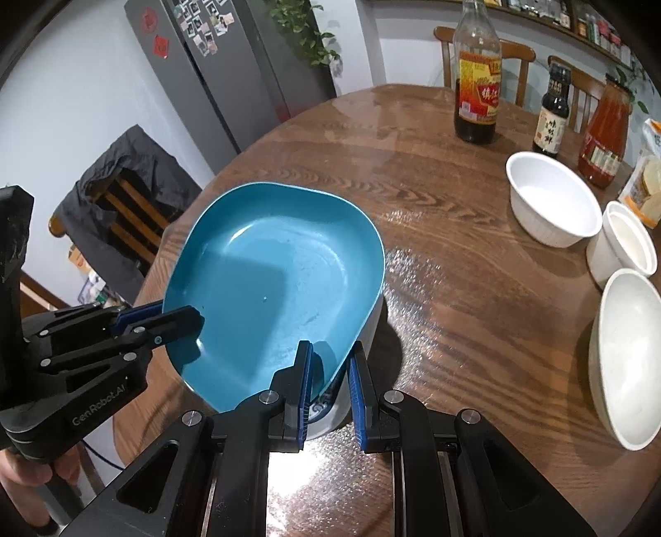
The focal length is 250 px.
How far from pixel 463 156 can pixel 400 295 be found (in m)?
0.224

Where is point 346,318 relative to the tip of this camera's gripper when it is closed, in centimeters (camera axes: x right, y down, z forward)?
(0.9, -1.8, 0.2)

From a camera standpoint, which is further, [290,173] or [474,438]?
[290,173]

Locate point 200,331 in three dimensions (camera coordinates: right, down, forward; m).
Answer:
(-0.083, 0.032, 0.149)

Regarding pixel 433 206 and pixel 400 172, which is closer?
pixel 433 206

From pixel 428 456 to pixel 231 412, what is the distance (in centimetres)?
6.2

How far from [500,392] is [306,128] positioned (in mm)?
460

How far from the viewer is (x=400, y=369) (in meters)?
0.168

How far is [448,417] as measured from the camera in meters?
0.068

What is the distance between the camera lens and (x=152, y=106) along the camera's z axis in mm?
1036

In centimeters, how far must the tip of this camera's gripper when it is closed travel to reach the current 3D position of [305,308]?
2.9

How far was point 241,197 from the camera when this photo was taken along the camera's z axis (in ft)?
0.500

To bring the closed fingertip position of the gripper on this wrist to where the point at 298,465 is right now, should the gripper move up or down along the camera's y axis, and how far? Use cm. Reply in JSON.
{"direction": "down", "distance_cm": 9.3}

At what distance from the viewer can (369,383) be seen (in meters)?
0.086

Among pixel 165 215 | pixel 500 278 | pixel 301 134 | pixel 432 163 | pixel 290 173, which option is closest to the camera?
pixel 500 278

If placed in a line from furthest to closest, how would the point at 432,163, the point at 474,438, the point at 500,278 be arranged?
the point at 432,163
the point at 500,278
the point at 474,438

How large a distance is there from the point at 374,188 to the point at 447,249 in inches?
4.37

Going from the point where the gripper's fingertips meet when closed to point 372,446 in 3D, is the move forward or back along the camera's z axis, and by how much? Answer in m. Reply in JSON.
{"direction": "back", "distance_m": 0.065}

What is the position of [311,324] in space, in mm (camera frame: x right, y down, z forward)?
(-9, 23, 139)

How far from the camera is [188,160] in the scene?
58.11 inches

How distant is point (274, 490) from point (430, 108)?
56.4 cm

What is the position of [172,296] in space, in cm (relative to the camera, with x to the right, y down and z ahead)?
(-10.4, 0.9, 14.7)

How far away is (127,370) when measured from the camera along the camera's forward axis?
0.265ft

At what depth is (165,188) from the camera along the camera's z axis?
708 millimetres

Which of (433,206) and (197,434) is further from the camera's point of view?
(433,206)

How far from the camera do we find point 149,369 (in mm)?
212

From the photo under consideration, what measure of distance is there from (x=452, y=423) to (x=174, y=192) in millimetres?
959
